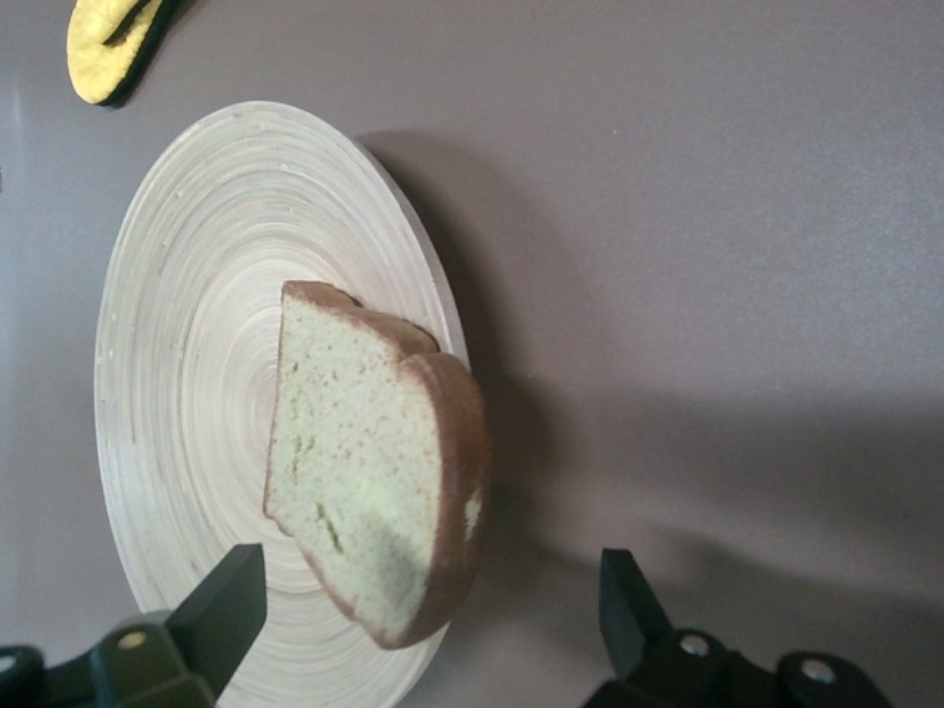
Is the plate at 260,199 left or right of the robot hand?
I'd say left.
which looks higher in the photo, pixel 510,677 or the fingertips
The fingertips are higher in the photo.
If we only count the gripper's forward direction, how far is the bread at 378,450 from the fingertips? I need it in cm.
It's 3.5 cm.
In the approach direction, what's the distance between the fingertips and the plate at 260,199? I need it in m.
0.137 m forward.
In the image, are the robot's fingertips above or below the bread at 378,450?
The robot's fingertips appear below the bread at 378,450 in the image.
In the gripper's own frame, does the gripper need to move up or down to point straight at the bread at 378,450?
Shift up.
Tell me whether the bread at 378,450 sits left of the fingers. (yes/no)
yes
